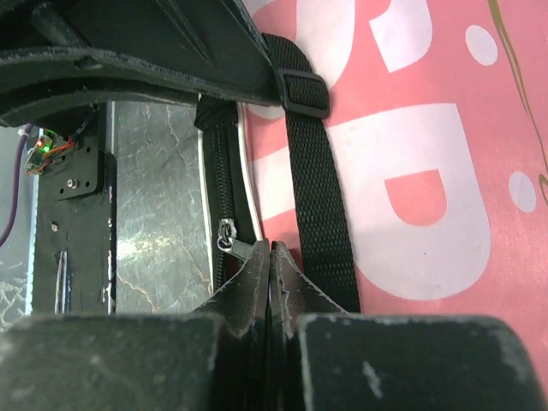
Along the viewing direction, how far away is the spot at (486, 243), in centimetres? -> 15.5 cm
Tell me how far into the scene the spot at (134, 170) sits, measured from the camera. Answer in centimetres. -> 38.9 cm
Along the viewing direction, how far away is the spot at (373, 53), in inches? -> 6.3 in
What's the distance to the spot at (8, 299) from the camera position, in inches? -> 16.8 in
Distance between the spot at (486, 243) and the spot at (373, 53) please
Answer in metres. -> 0.094 m
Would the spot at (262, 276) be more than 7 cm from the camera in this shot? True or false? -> True
